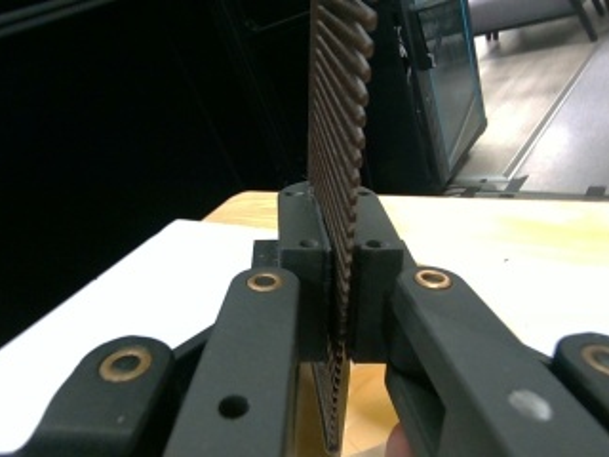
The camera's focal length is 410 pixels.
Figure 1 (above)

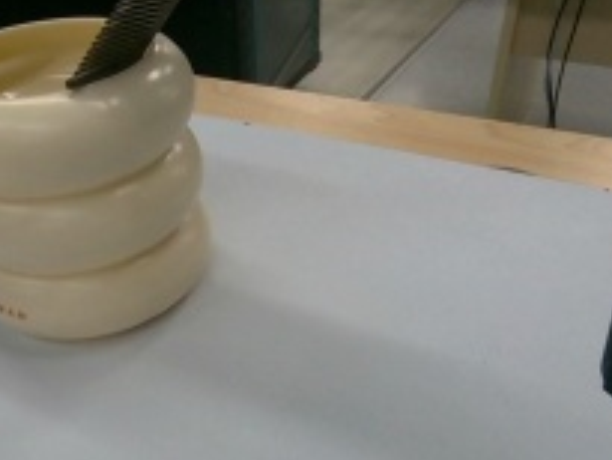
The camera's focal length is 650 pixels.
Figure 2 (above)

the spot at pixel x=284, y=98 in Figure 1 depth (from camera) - 132 cm.
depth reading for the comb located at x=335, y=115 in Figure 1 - 9 cm.
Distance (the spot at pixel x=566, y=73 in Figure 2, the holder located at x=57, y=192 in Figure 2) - 140 cm.
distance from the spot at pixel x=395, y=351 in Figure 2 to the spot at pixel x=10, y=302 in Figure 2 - 14 cm.
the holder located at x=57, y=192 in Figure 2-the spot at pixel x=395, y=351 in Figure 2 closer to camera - The holder located at x=57, y=192 in Figure 2.
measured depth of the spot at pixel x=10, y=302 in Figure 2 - 23 cm.
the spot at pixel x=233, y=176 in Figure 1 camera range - 138 cm.
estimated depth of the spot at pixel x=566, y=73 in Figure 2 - 143 cm.
